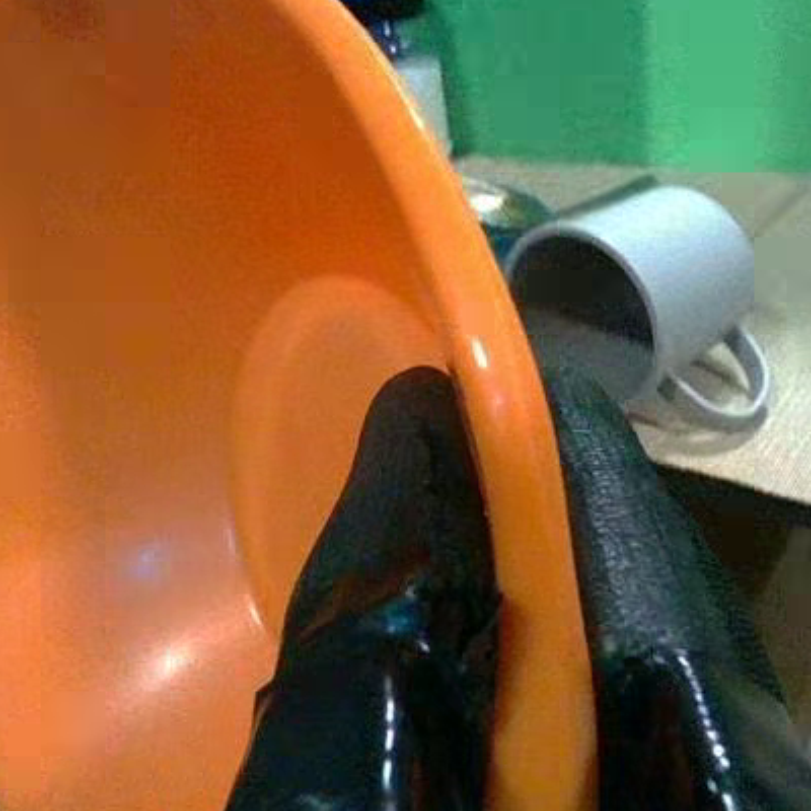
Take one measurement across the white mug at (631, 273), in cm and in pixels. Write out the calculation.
Real size ≈ 10.1 cm
Endpoints: (620, 190), (650, 411)
Size in the image = √((650 − 620)² + (411 − 190)²) = 223 px
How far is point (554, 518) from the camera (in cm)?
6.1
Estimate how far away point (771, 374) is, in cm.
37.2
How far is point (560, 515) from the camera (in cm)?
6.1
